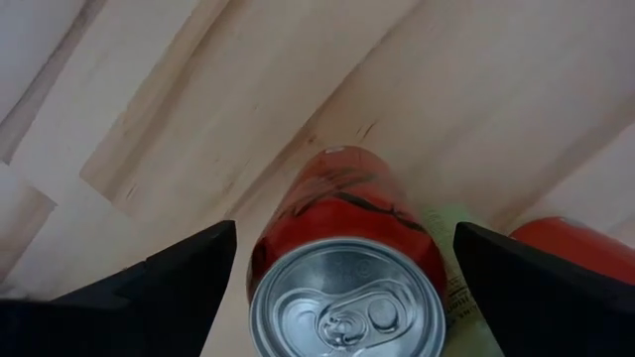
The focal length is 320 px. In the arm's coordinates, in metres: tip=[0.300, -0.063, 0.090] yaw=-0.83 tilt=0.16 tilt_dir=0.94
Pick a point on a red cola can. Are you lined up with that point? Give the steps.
Red cola can: at (346, 288)
Going straight down, the gripper lands at: (349, 237)
Gap right in the picture ~ -0.002 m
Gap up in the picture ~ -0.006 m
Picture right, in the arm's axes = (cos(yaw), sin(yaw)) = (cos(-0.83), sin(-0.83)) = (0.675, -0.738)
Picture up, in the arm's axes = (-sin(yaw), cos(yaw)) = (0.738, 0.675)
Move = gap right * picture right + gap up * picture up = -0.002 * (0.675, -0.738) + (-0.006) * (0.738, 0.675) = (-0.006, -0.003) m
New position = tip + move = (0.300, -0.063) + (-0.006, -0.003) = (0.294, -0.066) m
Length of the move = sqrt((-0.006)**2 + (-0.003)**2) = 0.007 m
Lined up (within 0.02 m)? 0.007 < 0.02, so yes
